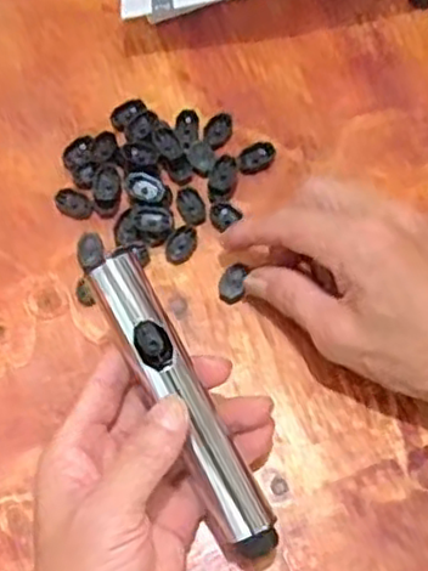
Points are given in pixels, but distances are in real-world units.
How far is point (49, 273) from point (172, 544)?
6.55 inches

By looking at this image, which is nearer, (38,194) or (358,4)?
(38,194)

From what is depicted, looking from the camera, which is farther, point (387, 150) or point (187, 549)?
point (387, 150)

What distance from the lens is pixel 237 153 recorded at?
0.472m

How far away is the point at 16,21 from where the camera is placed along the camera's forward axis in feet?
1.656

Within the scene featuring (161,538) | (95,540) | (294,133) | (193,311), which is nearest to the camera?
(95,540)

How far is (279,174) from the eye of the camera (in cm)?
46.6

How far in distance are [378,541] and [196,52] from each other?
30.4cm

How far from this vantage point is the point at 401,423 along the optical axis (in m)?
0.410

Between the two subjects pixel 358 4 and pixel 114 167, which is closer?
pixel 114 167

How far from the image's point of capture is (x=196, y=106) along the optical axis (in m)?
0.484

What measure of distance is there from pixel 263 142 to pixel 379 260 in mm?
134

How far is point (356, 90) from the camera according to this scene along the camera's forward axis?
0.487 meters

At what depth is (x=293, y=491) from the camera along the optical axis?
1.287 feet

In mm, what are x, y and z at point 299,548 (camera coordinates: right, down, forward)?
(42, 128, 381)

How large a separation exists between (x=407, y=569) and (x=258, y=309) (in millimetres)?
150

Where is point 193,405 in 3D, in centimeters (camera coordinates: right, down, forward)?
(-0.9, 5.5, 35.8)

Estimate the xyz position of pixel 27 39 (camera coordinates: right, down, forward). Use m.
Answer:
(-0.117, -0.153, 0.500)

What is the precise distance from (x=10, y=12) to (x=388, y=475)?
36.1 centimetres

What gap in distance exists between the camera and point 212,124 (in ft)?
1.561

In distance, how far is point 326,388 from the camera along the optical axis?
16.36 inches

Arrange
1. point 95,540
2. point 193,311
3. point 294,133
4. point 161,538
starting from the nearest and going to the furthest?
point 95,540 < point 161,538 < point 193,311 < point 294,133

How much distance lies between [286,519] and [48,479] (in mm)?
124
